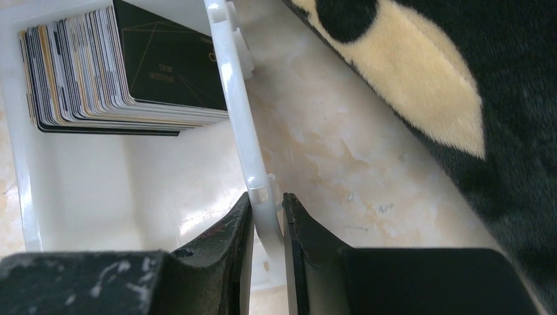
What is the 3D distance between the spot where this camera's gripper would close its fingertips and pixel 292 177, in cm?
5.9

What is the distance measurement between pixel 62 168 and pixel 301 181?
14.5cm

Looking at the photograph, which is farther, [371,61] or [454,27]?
[371,61]

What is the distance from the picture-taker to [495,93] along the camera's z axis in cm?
10.4

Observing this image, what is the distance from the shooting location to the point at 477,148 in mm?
117

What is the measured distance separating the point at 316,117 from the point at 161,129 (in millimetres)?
108

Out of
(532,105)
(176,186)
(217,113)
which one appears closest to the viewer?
(532,105)

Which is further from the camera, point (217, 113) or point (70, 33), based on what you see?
point (217, 113)

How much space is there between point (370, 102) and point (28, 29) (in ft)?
0.68

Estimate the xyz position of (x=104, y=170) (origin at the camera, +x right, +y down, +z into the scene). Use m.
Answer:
(-0.117, 0.008, 0.190)

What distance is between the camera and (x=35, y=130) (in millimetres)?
143

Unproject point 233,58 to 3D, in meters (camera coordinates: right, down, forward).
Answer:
(-0.021, -0.047, 0.132)

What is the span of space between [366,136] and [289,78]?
0.231ft

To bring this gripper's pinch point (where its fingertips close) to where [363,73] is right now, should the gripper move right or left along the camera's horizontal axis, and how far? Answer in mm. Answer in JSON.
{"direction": "right", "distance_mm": 46}

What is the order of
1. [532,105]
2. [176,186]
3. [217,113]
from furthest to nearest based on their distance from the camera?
[176,186] > [217,113] > [532,105]

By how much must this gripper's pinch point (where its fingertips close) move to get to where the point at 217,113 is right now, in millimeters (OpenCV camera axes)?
(-37, -51, 39)

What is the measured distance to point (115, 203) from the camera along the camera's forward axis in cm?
19.7

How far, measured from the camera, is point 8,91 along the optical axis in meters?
0.14

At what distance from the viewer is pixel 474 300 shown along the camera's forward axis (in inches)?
1.21

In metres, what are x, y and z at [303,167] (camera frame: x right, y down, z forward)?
(0.018, 0.006, 0.206)

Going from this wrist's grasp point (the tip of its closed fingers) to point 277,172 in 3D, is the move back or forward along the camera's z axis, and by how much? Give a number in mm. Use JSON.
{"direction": "forward", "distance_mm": 58}

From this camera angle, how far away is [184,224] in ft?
0.69

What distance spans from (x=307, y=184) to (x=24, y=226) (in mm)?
162

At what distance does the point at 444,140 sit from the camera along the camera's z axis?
4.91 inches

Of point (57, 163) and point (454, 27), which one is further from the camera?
point (57, 163)

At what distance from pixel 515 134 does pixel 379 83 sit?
58 millimetres

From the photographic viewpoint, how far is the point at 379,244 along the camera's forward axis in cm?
19.8
